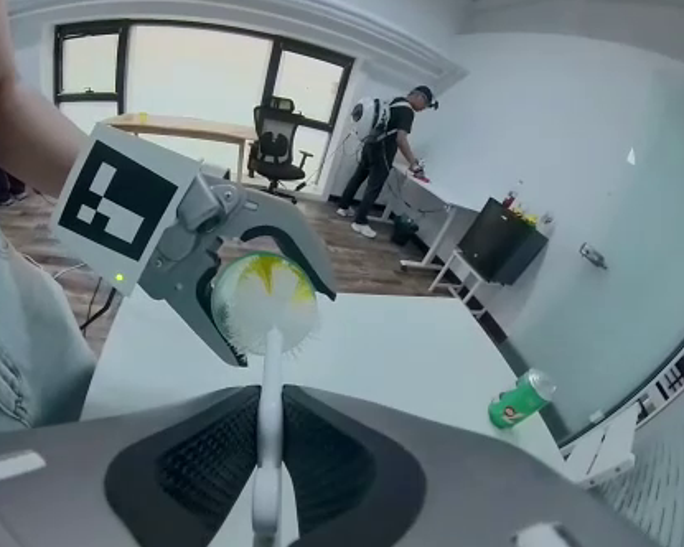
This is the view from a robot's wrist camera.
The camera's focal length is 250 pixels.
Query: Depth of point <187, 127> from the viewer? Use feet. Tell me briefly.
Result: It's roughly 5.2ft from the lens.
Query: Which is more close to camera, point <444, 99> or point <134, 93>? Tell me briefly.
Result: Point <134, 93> is closer.
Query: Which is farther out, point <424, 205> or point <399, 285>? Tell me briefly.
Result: My answer is point <424, 205>.
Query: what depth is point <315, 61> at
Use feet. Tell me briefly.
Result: Point <315, 61> sits about 7.9ft away.
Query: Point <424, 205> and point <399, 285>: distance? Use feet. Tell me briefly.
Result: Roughly 3.8ft in a straight line.
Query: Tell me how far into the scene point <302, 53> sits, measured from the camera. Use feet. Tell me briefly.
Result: Looks like 7.5ft.
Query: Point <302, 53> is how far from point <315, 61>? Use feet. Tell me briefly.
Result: 0.6ft or so.
